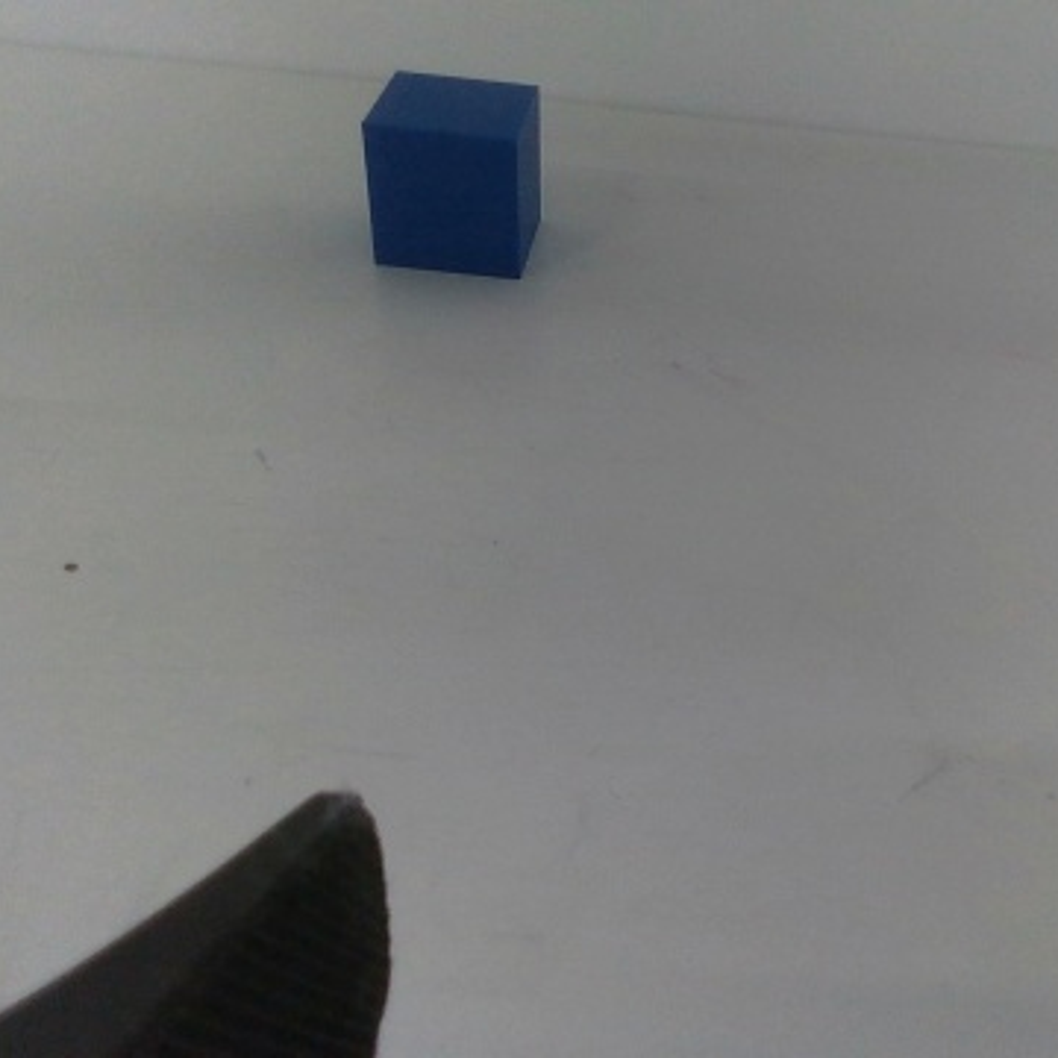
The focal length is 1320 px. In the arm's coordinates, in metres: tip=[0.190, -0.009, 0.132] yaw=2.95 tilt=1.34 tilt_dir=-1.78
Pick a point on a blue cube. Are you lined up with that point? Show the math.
Blue cube: at (448, 174)
Where the gripper would land if it went straight down: below the image
Gap right in the image ≈ -0.095 m
Gap up in the image ≈ 0.358 m
Image right, in the arm's axes = (cos(yaw), sin(yaw)) = (cos(2.95), sin(2.95)) = (-0.982, 0.190)
Image up, in the arm's axes = (-sin(yaw), cos(yaw)) = (-0.190, -0.982)
Move = gap right × image right + gap up × image up = -0.095 × (-0.982, 0.190) + 0.358 × (-0.190, -0.982) = (0.025, -0.370) m
Target = tip + move = (0.190, -0.009) + (0.025, -0.370) = (0.215, -0.379) m
Distance to move = √(0.025² + (-0.370)²) = 0.371 m
Lined up (within 0.02 m)? 0.371 ≥ 0.02, so no
